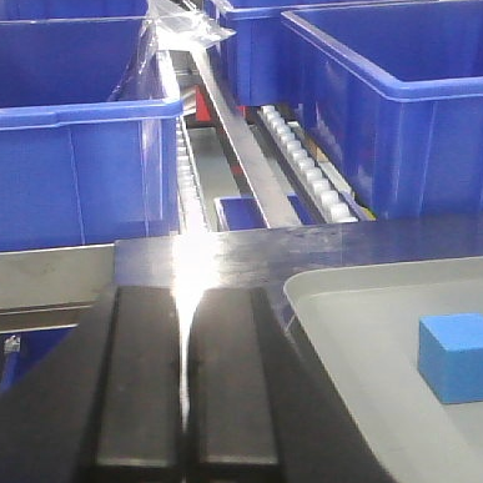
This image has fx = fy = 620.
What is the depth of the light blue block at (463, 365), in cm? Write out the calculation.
Real size ≈ 4.2 cm
Edge pixels: (463, 313), (463, 402)
Apparent size = 402 - 313 = 89 px
Depth = focal length × real size / apparent size = 620 × 4.2 / 89 = 29.3 cm
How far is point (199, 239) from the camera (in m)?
0.613
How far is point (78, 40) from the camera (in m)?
0.967
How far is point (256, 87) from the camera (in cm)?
105.8
